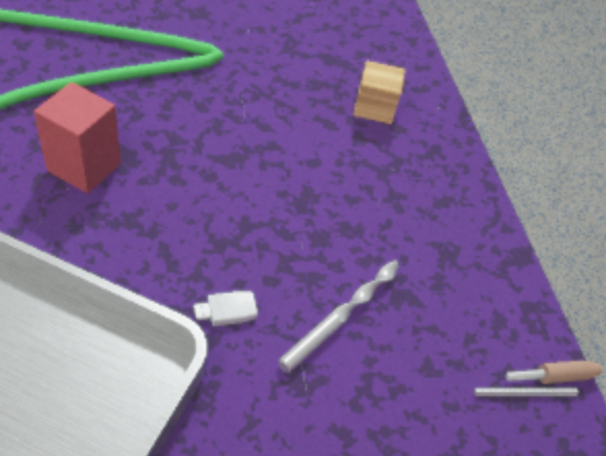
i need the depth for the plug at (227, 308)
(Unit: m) approximately 0.313 m
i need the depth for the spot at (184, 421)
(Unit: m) approximately 0.280 m
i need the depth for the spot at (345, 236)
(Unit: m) approximately 0.359 m
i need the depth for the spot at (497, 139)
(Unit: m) approximately 1.897 m
